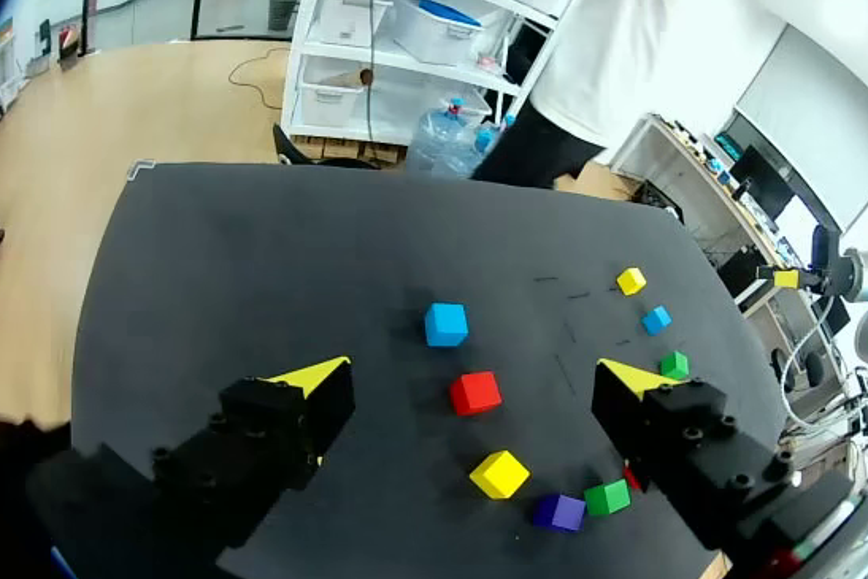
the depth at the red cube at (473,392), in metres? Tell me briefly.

It's 0.251 metres away.

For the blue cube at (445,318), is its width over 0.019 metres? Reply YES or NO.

YES

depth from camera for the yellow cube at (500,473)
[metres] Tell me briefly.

Its depth is about 0.211 metres.

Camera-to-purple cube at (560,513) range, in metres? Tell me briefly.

0.197 metres, roughly.

